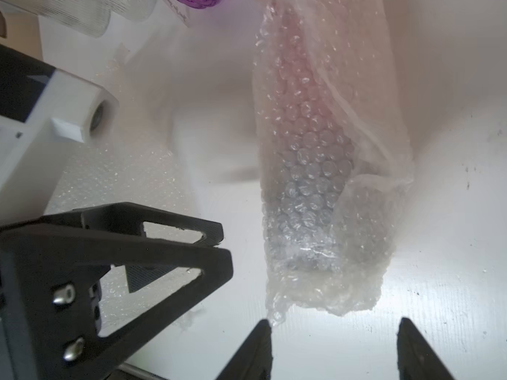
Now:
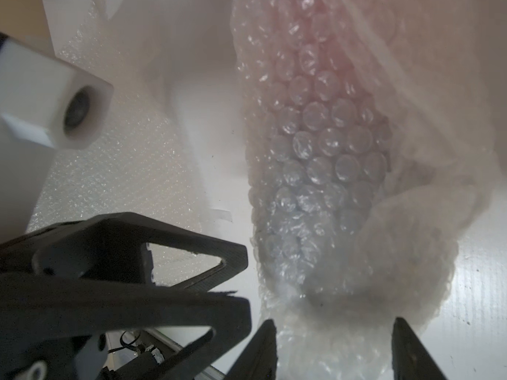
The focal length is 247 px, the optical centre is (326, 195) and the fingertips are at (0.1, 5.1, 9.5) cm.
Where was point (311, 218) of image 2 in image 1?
[308, 199]
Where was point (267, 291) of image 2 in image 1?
[276, 258]
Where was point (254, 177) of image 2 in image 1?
[264, 181]
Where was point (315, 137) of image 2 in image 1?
[310, 151]
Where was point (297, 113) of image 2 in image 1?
[299, 138]
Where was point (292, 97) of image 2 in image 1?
[296, 129]
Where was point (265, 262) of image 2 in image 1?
[273, 236]
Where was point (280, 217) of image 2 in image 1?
[288, 201]
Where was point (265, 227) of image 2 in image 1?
[276, 210]
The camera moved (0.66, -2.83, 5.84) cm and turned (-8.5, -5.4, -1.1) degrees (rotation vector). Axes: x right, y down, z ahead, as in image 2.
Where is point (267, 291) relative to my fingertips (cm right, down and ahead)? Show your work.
Match in image 1: (276, 258)
Lens distortion: small
With the camera's turn undone = (276, 258) rotated by (8.5, 5.4, 1.1) degrees = (300, 219)
Disparity in y = 219 − 291 = -72 px
Pixels from centre = 219 − 195 = 24 px
Depth = (focal length × move down − pixels from centre × move ahead) / disparity = (247 × (-2.83) − 24 × 5.84) / (-72) = (-699.01 − 140.16) / (-72) = -839.17 / (-72) = 11.7 cm
Right of the camera ≈ -2.8 cm
Down from the camera ≈ 4.3 cm
Offset = (right, down, depth) − fingertips = (-2.8, 4.3, 11.7) − (0.1, 5.1, 9.5) = (-2.9, -0.8, 2.2) cm
Between the fingers? no
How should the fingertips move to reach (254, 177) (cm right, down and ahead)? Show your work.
Match in image 1: (264, 181)
Lens distortion: small
With the camera's turn undone = (264, 181) rotated by (8.5, 5.4, 1.1) degrees = (288, 143)
Disparity in x = 288 − 254 = 34 px
Pixels from centre = 288 − 326 = -38 px
Depth = (focal length × move right − pixels from centre × move ahead) / disparity = (247 × 0.66 − (-38) × 5.84) / 34 = (163.02 − (-221.92)) / 34 = 384.94 / 34 = 11.3 cm
Right of the camera = (x − centre x) × depth / focal length = (254 − 326) × 11.3 / 247 = -3.3 cm
Down from the camera = (y − centre y) × depth / focal length = (177 − 195) × 11.3 / 247 = -0.8 cm
Offset = (right, down, depth) − fingertips = (-3.3, -0.8, 11.3) − (0.1, 5.1, 9.5) = (-3.4, -5.9, 1.8) cm
Between the fingers? no
